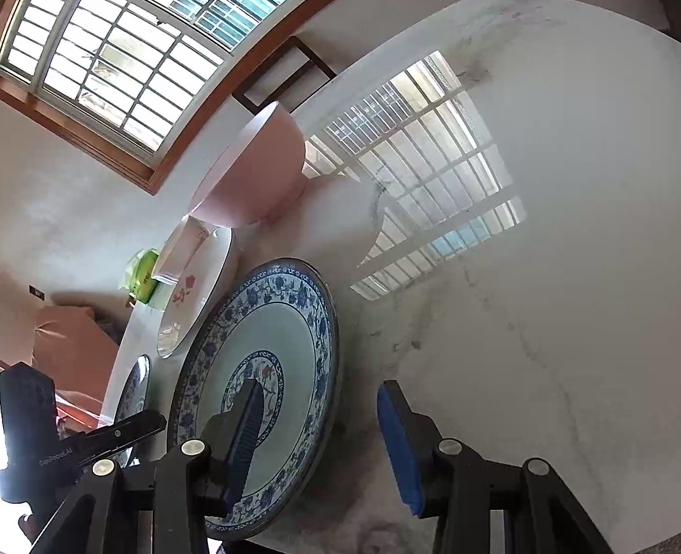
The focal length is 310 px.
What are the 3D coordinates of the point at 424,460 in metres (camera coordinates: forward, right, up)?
(0.067, 0.022, -0.045)

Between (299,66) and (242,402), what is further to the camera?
(299,66)

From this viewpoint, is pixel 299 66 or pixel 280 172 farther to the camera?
pixel 299 66

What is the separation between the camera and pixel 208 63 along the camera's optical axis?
107.9 cm

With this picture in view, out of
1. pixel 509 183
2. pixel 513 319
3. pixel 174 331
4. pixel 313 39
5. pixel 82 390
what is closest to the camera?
pixel 513 319

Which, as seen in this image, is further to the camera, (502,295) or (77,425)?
(77,425)

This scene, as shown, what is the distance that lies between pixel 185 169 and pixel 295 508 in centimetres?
146.7

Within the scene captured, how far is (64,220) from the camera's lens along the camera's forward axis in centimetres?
135.5

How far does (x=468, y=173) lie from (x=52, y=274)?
2794 millimetres

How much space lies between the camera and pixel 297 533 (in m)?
0.109

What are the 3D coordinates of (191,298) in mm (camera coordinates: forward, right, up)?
(340, -175, -23)

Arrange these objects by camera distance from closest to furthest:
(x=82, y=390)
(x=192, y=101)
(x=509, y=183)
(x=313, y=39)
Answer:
(x=509, y=183)
(x=313, y=39)
(x=192, y=101)
(x=82, y=390)

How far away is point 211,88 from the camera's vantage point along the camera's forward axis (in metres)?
1.097

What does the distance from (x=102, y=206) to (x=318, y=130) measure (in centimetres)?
161.4

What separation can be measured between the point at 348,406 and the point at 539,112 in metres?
0.199

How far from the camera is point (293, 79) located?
98.0cm

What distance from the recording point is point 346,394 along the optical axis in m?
0.140

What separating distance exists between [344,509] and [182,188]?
1541mm

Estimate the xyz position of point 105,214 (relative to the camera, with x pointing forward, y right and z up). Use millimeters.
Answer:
(1381, -1309, 393)

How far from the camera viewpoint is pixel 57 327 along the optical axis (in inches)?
67.98

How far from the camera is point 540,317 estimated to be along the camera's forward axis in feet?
0.318

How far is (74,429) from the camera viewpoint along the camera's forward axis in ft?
5.943

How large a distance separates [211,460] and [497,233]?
0.455ft
